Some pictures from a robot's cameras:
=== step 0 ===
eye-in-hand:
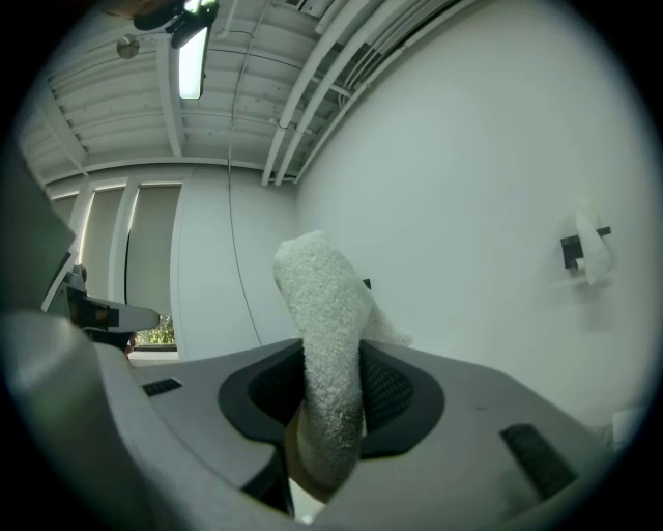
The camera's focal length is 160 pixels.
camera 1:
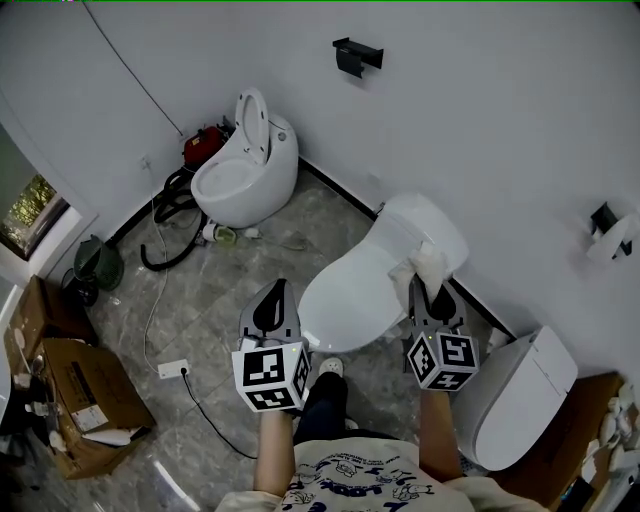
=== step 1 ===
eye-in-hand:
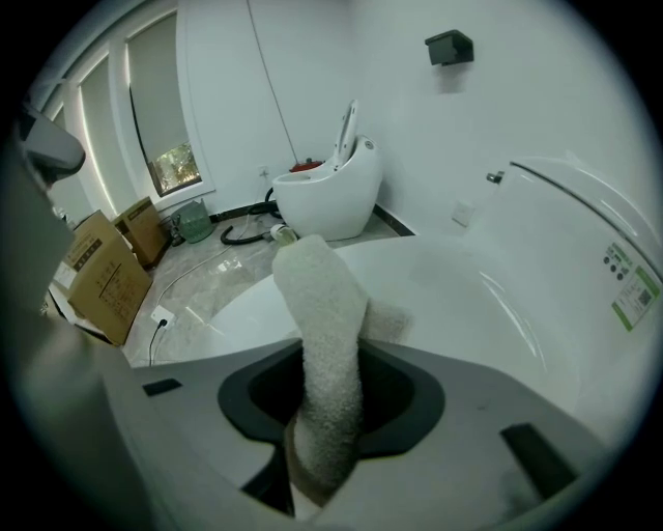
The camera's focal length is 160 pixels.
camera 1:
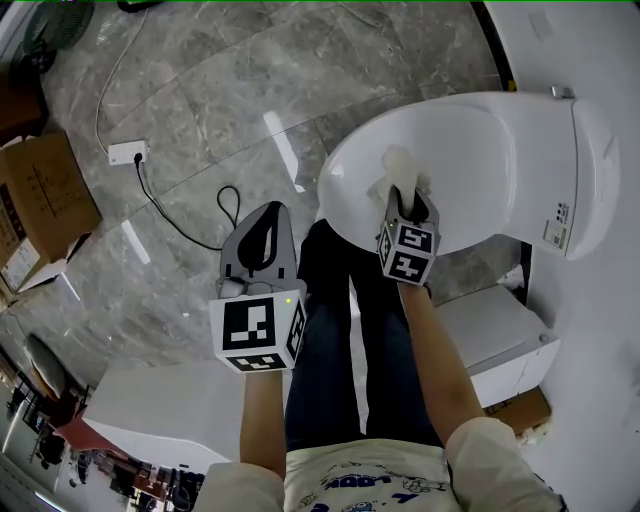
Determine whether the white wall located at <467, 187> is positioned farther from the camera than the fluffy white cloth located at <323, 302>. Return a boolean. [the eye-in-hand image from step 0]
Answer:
True
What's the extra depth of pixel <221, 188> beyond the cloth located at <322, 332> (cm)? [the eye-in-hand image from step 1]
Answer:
118.0 centimetres
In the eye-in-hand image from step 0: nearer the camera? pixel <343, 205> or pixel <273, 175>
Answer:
Pixel <343, 205>
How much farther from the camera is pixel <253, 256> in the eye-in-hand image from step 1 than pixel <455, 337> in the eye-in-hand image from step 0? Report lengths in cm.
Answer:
41.5 centimetres
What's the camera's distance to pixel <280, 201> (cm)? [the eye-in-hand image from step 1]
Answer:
87.2 centimetres
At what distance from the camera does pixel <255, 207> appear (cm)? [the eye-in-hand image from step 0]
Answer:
188.2 centimetres
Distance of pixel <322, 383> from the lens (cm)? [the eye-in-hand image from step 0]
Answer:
7.9 centimetres
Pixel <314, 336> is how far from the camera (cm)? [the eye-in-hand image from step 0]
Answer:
9.1 centimetres
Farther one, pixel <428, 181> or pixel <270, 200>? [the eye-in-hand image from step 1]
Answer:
Pixel <270, 200>
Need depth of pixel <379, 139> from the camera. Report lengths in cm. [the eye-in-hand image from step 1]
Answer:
96.6 centimetres
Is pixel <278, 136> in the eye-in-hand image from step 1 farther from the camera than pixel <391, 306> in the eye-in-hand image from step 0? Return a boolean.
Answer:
True
